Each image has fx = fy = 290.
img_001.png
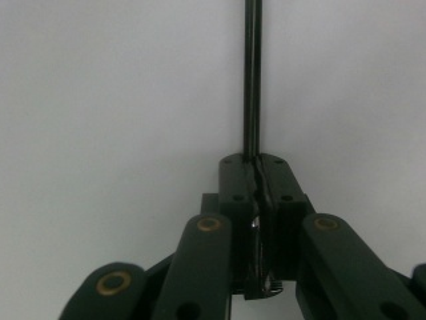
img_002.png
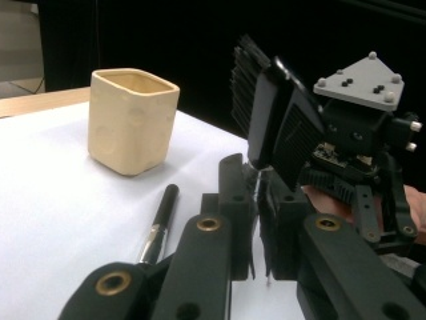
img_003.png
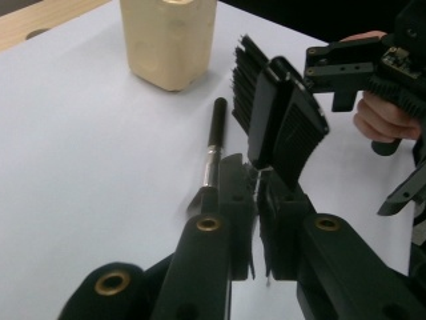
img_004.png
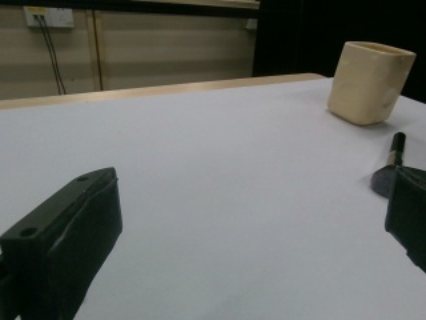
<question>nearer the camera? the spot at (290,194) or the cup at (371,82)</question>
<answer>spot at (290,194)</answer>
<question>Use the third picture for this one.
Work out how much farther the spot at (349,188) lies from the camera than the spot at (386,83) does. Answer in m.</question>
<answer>0.097</answer>
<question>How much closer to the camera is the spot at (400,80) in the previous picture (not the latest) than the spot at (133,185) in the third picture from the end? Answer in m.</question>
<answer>0.154</answer>
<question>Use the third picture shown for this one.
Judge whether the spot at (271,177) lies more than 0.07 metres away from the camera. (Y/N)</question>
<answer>Y</answer>
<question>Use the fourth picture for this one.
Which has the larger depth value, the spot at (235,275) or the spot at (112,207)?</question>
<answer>spot at (235,275)</answer>
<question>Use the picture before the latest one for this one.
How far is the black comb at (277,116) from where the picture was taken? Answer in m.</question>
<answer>0.071</answer>
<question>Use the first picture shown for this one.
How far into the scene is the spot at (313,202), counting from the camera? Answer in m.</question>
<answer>0.110</answer>
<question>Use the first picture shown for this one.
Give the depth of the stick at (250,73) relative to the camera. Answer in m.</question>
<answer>0.105</answer>
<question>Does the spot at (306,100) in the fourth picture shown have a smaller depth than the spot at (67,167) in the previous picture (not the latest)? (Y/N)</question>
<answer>N</answer>
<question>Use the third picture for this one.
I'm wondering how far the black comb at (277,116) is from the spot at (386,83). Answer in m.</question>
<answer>0.172</answer>
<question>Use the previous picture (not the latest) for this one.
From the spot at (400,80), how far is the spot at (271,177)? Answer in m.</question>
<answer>0.165</answer>
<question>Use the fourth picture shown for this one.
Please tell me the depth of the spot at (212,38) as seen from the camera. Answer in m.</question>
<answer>1.719</answer>
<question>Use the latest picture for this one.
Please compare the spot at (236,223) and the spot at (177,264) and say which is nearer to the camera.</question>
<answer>spot at (177,264)</answer>
